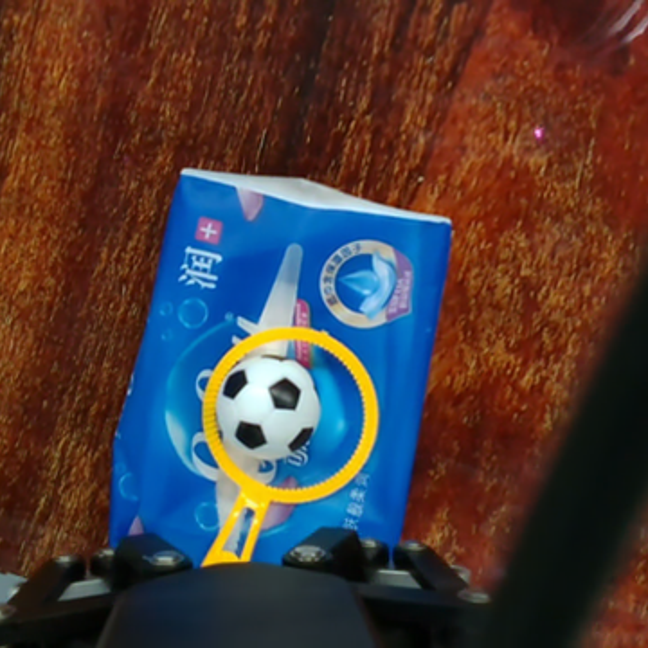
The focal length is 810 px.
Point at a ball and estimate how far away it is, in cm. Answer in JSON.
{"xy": [269, 398], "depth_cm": 26.2}
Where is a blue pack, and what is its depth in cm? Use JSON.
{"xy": [290, 254], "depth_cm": 27.7}
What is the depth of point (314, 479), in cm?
27.9
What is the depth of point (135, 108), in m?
0.323
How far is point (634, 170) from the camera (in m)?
0.308
